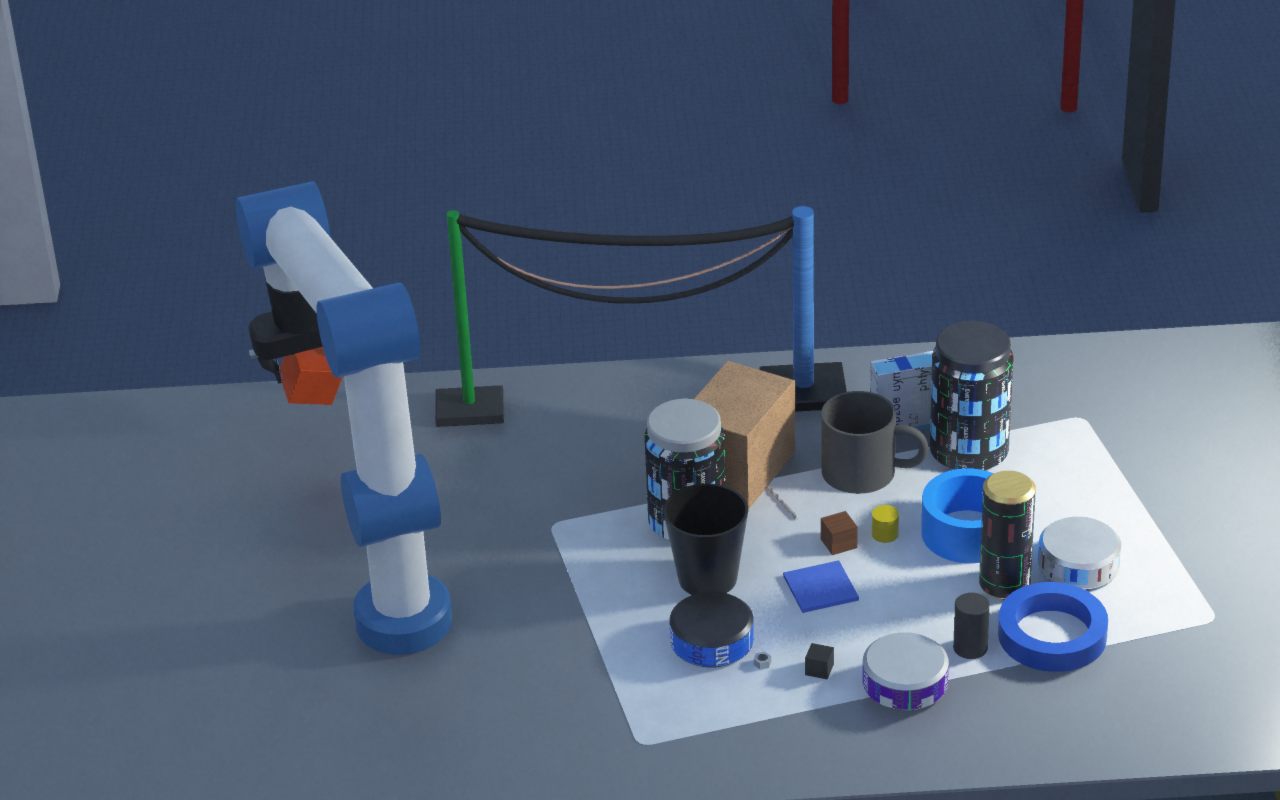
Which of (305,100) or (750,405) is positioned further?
(305,100)

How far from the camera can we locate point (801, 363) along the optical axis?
335.5 centimetres

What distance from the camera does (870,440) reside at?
3.201 meters

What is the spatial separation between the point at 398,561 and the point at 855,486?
1.737 ft

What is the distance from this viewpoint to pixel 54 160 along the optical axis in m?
4.982

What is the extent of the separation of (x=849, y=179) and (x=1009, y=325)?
0.469 meters

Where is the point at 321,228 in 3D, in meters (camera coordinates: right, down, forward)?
(-0.326, -0.175, 3.075)

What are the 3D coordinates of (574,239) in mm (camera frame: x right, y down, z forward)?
(-71, -173, 3248)

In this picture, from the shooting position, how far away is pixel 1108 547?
310.3cm

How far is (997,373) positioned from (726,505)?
0.328 meters

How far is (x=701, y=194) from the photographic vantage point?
190.17 inches

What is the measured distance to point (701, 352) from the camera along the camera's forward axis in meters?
4.486

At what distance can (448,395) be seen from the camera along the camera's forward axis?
3.388 meters

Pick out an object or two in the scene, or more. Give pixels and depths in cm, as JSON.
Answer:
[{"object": "cylinder", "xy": [971, 625], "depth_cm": 299.8}]

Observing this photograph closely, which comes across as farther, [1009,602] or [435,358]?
[435,358]

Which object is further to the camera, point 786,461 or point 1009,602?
point 786,461

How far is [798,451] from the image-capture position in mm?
3308

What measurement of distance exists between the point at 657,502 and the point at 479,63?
84.85 inches
